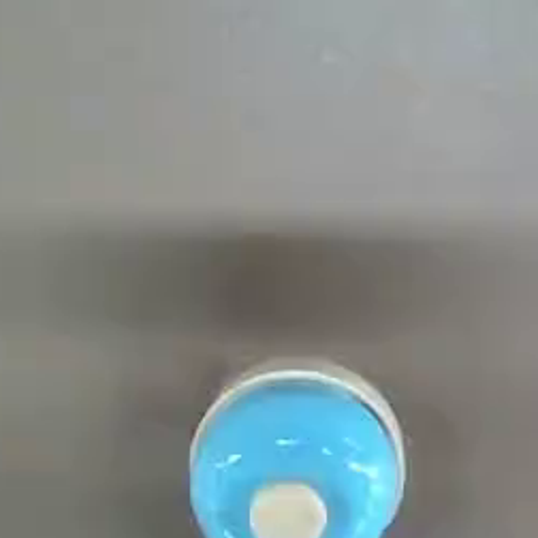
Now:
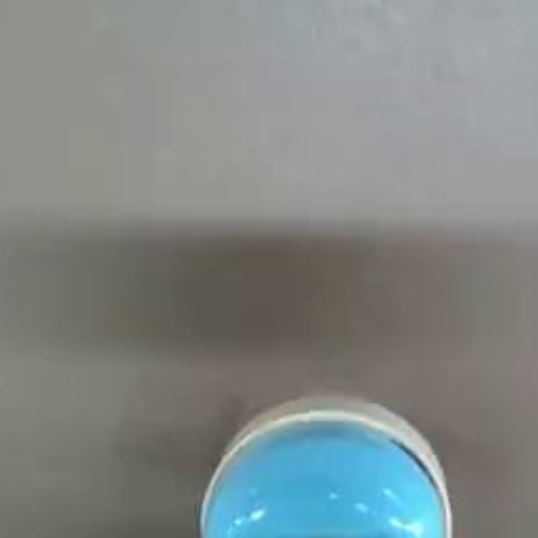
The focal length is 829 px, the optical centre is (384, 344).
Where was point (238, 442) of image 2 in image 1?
[216, 402]
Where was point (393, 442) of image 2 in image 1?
[353, 397]
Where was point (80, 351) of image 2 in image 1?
[76, 329]
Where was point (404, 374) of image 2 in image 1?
[362, 339]
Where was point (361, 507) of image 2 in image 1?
[326, 451]
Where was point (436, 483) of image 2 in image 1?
[393, 432]
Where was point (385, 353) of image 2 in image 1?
[344, 320]
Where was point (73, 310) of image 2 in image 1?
[69, 293]
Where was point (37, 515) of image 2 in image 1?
[43, 476]
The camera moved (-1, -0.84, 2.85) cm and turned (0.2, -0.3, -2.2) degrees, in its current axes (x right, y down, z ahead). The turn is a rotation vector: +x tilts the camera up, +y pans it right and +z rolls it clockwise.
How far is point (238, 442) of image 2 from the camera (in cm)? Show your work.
Match in image 1: (216, 402)
Lens distortion: small
Corrected for the turn = (216, 402) rotated by (-0.2, 0.3, 2.2) degrees = (218, 398)
Disparity in y = 398 - 442 = -44 px
Pixels from centre = 398 - 344 = 54 px
Depth = (focal length × move down - pixels from centre × move ahead) / disparity = (829 × (-0.84) - 54 × 2.85) / (-44) = (-696.36 - 153.9) / (-44) = -850.26 / (-44) = 19.3 cm
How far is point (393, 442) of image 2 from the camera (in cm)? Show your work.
Match in image 1: (353, 397)
Lens distortion: small
Corrected for the turn = (353, 397) rotated by (-0.2, 0.3, 2.2) degrees = (355, 399)
Disparity in y = 399 - 442 = -43 px
Pixels from centre = 399 - 344 = 55 px
Depth = (focal length × move down - pixels from centre × move ahead) / disparity = (829 × (-0.84) - 55 × 2.85) / (-43) = (-696.36 - 156.75) / (-43) = -853.11 / (-43) = 19.8 cm
